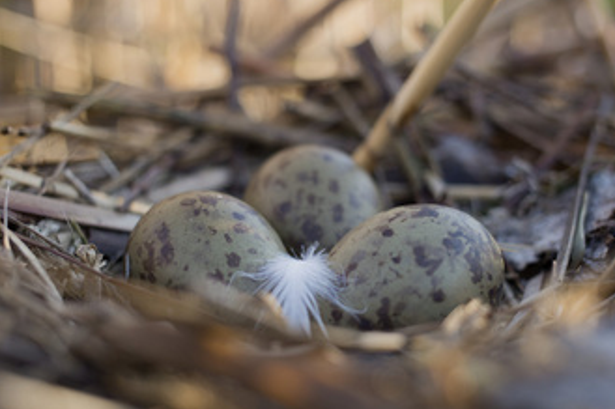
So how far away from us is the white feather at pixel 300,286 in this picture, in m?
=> 0.231 m
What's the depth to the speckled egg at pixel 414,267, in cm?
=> 22.9 cm
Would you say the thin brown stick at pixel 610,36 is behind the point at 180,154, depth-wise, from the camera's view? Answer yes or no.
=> yes
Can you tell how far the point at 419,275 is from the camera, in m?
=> 0.228 m
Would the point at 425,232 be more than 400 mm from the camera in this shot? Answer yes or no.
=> no
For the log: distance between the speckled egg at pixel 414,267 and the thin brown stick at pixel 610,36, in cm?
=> 24.0 cm
